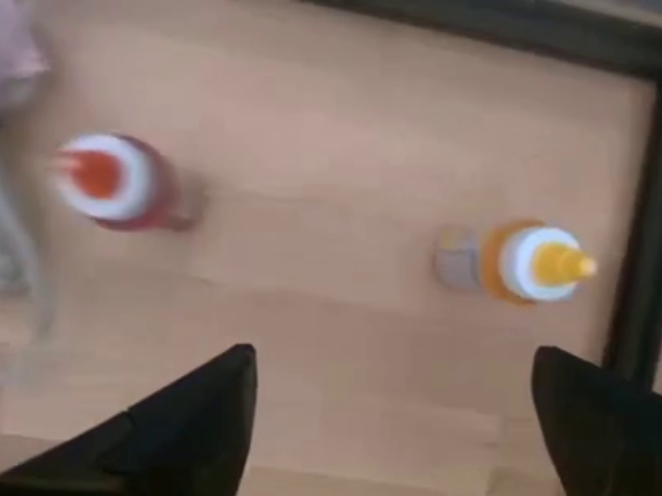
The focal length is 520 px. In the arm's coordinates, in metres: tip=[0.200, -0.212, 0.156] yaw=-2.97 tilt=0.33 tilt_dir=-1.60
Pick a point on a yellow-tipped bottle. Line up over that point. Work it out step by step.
Yellow-tipped bottle: pixel (520, 260)
Where the gripper would land: (351, 316)
Offset right in the image ≈ 0.054 m
Offset up in the image ≈ 0.027 m
Image right, in the arm's axes = (cos(yaw), sin(yaw)) = (cos(-2.97), sin(-2.97)) = (-0.985, -0.171)
Image up, in the arm's axes = (-sin(yaw), cos(yaw)) = (0.171, -0.985)
Move = offset right × image right + offset up × image up = 0.054 × (-0.985, -0.171) + 0.027 × (0.171, -0.985) = (-0.049, -0.036) m
Goal = tip + move = (0.200, -0.212) + (-0.049, -0.036) = (0.151, -0.248) m
Length of the move = √((-0.049)² + (-0.036)²) = 0.061 m
Lined up before moving (within 0.02 m)? 0.061 ≥ 0.02, so no
